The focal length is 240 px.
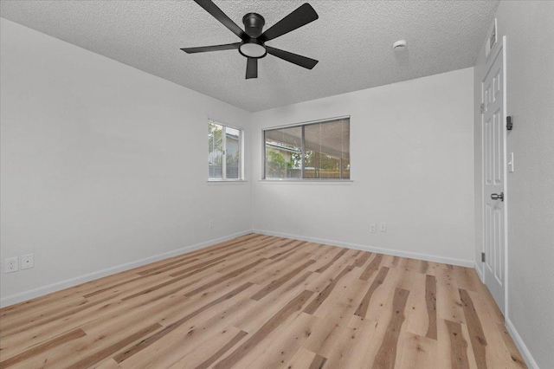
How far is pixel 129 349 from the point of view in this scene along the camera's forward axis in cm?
157

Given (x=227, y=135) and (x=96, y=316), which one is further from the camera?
(x=227, y=135)

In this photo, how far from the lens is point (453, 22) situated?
2.21 metres

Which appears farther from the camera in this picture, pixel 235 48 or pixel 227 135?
pixel 227 135

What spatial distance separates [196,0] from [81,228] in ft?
8.35

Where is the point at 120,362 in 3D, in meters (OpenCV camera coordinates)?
(-0.94, 1.07, 1.45)

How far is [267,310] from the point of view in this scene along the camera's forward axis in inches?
80.0

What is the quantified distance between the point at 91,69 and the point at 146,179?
4.48 ft

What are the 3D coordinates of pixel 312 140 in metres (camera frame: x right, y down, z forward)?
(0.66, -0.80, 4.42)

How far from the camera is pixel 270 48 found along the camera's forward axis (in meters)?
2.09

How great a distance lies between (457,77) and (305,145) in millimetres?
2353

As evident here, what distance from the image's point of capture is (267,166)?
4.97m

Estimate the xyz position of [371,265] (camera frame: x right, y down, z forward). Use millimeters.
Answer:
(1216, 1038, 3102)

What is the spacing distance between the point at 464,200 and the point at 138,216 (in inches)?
165

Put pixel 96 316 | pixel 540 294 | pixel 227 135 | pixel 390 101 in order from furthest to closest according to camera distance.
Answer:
pixel 227 135
pixel 390 101
pixel 96 316
pixel 540 294

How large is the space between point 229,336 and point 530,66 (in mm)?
2522

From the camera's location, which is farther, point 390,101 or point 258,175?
point 258,175

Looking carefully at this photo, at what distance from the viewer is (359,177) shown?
381 cm

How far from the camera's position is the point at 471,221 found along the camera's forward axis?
3.04 metres

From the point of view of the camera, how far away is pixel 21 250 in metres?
2.23

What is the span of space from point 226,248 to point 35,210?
2.31 metres

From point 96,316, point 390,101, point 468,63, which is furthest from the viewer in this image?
point 390,101

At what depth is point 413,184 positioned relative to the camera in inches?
134
